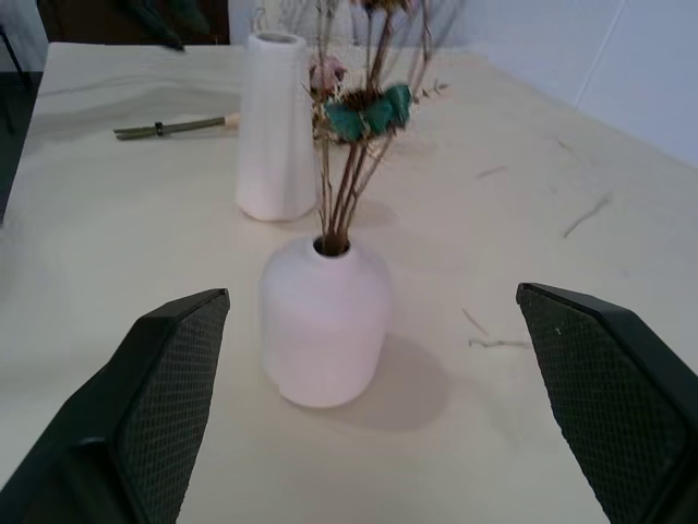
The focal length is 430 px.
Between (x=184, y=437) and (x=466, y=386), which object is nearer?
(x=184, y=437)

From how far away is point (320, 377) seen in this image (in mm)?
235

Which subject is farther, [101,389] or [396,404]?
[396,404]

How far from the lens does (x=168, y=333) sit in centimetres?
7.2

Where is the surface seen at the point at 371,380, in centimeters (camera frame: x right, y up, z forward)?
(1.9, -7.7, 27.3)

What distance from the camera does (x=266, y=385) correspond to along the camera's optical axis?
0.262m

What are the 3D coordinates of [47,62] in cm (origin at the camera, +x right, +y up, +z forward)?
(-41.3, 27.6, 59.9)

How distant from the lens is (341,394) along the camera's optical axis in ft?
0.805

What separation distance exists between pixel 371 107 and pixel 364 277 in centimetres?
8.6

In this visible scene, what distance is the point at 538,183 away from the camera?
1.692 ft

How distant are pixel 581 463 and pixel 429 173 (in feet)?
1.473

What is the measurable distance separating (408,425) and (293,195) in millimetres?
212

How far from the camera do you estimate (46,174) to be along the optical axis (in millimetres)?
404

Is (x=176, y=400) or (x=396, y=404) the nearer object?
(x=176, y=400)

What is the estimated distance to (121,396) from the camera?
0.060m

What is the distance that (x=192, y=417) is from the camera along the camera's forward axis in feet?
0.258

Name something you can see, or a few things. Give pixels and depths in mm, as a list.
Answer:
- rounded vase (324, 320): 216 mm
